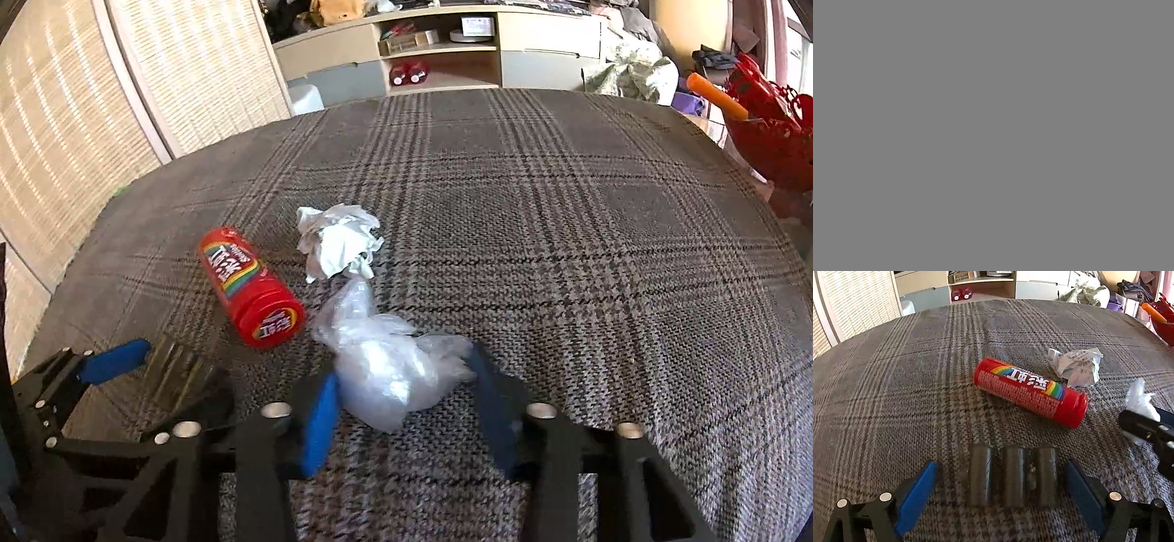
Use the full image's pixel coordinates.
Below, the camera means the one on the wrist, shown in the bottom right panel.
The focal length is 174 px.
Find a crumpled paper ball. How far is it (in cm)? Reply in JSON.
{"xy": [1077, 366], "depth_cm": 14.0}
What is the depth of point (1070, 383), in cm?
15.0
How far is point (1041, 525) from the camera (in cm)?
9.2
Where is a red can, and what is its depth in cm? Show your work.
Pixel: (1030, 390)
Endpoints: (1023, 407), (1037, 375)
Apparent size = √((1037 - 1023)² + (407 - 375)²) = 35 px
Physical size ≈ 2.7 cm
Distance = focal length × physical size / apparent size = 174 × 2.7 / 35 = 13.4 cm
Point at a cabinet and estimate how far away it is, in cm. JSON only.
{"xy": [984, 280], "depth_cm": 102.9}
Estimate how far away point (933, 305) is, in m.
1.061
